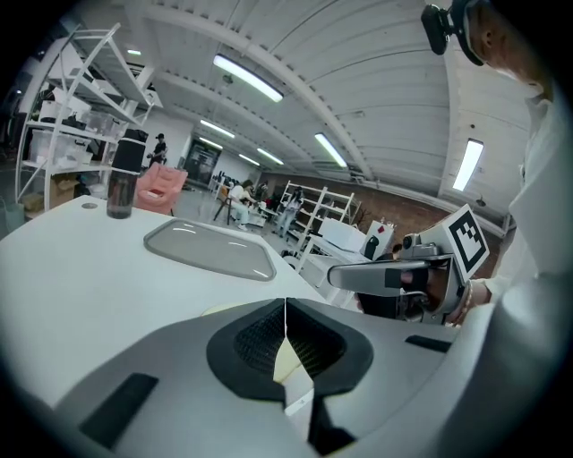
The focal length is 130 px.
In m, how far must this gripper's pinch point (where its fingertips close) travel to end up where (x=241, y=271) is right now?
0.266

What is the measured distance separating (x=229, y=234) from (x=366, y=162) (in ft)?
12.901

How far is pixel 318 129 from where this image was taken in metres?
2.773

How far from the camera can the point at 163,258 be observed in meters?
0.238

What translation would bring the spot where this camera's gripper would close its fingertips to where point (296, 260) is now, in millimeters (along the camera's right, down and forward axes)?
(137, 357, 1661)

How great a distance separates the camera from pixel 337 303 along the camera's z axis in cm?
177.4

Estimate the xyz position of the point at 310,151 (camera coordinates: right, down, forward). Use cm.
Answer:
(80.3, -259.9, 407.9)

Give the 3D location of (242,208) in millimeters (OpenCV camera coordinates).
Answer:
(-1065, -517, 3193)

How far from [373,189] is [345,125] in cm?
212.7

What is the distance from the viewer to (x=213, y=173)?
5221mm

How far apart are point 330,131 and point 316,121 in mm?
400

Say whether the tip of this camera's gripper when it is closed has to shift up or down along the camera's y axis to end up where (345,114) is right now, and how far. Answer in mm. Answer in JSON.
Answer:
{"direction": "up", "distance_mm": 2173}

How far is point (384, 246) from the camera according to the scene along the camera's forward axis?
8.450ft

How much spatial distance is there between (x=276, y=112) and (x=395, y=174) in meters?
3.423

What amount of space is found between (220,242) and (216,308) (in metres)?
0.300

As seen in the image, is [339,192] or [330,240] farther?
[339,192]

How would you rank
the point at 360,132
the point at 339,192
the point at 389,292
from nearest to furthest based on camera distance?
the point at 389,292
the point at 360,132
the point at 339,192

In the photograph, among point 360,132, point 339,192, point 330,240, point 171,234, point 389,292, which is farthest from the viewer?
point 339,192

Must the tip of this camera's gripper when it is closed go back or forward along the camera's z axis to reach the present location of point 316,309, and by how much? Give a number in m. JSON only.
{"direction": "back", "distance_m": 0.029}

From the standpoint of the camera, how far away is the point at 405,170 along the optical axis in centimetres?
245.8

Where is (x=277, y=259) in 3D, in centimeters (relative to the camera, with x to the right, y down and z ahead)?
(-3.5, 11.8, 52.4)

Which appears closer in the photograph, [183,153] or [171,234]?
[171,234]

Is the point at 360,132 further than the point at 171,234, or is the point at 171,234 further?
the point at 360,132

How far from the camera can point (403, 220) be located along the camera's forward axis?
2.827 m

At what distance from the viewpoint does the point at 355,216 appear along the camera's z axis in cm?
373.3

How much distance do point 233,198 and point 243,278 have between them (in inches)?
118.96

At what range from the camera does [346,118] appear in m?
2.004
